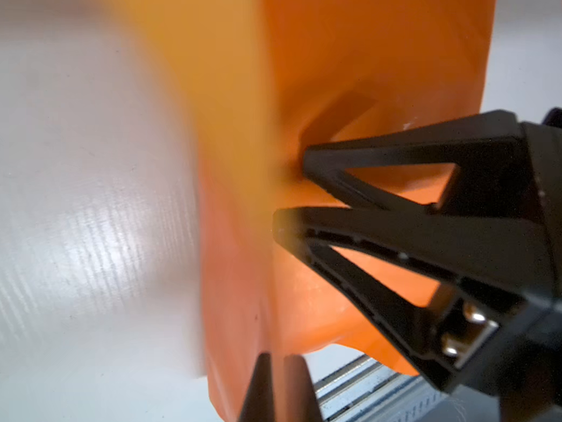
> Please tell me the depth of the spot at pixel (x=101, y=141) as seen from the camera. In centimeters, please.
18.6 centimeters
> Please tell me the depth of the spot at pixel (x=190, y=223) as seen from the camera. In centimeters, please.
22.6 centimeters
> Please tell me the depth of the spot at pixel (x=121, y=13) as seen from the camera. In centimeters, please.
16.8 centimeters
> Please tell me the depth of the spot at pixel (x=134, y=72) as seen from the camera. In centimeters, please.
18.1 centimeters
> Please tell me the depth of the spot at pixel (x=198, y=264) as seen from the camera. In centimeters, please.
23.9 centimeters
> Please tell me the depth of the spot at pixel (x=16, y=22) as seen from the camera. In centimeters, please.
15.3 centimeters
> Let me know the depth of the spot at pixel (x=464, y=155). In centimeters, please.
14.5 centimeters
